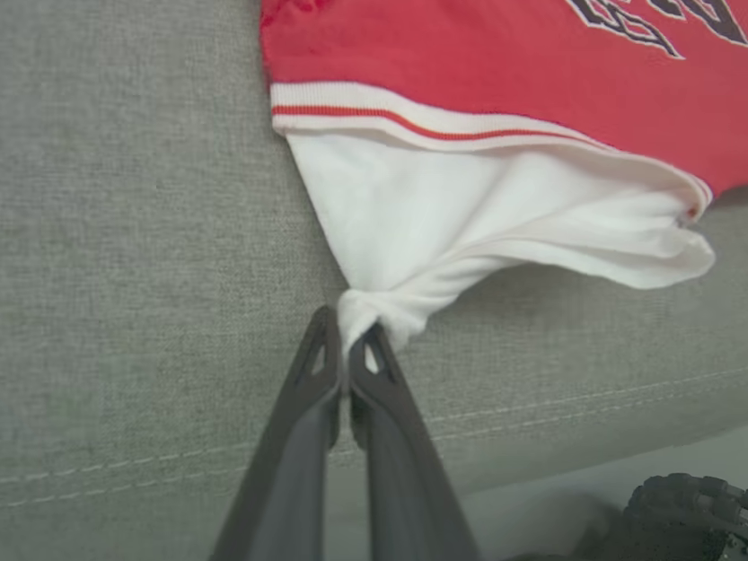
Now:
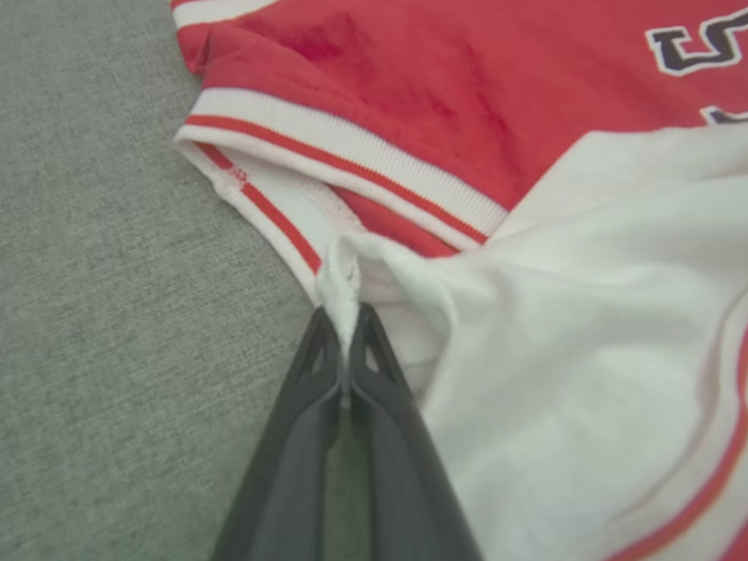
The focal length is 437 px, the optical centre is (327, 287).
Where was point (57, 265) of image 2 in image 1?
out of view
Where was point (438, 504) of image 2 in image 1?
on the gripper
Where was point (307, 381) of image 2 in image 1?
on the gripper
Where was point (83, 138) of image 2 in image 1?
out of view
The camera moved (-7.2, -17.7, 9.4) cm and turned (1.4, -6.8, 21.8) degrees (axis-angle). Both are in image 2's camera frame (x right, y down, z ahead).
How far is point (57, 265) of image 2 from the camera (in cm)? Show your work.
Same point in image 1: out of view, so can't triangulate
Depth ≈ 11.5 cm
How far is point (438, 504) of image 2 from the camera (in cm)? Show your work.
Same point in image 1: it moves with the camera, so can't triangulate
Depth ≈ 5.9 cm
